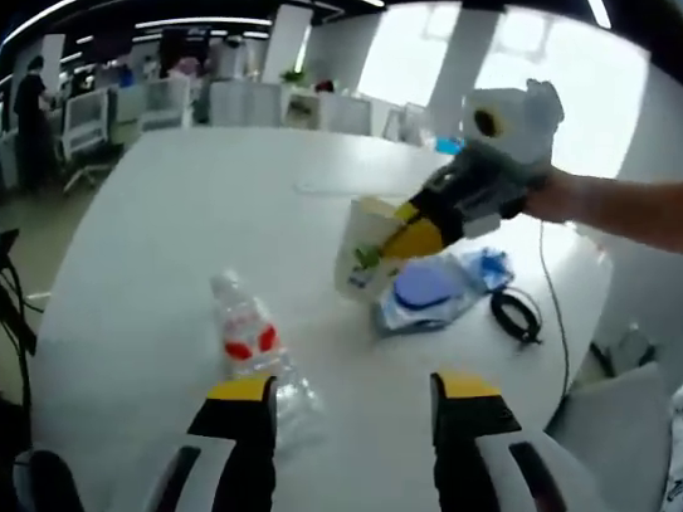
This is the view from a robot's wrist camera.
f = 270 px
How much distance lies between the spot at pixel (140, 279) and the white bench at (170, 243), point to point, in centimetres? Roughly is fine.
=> 8 cm.
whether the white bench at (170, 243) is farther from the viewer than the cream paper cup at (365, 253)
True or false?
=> True.
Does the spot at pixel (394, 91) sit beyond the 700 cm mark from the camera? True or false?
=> False.
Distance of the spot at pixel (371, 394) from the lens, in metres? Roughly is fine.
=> 0.24 m.
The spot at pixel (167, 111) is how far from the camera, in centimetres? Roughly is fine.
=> 167 cm.
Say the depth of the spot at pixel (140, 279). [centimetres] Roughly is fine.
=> 26 cm.
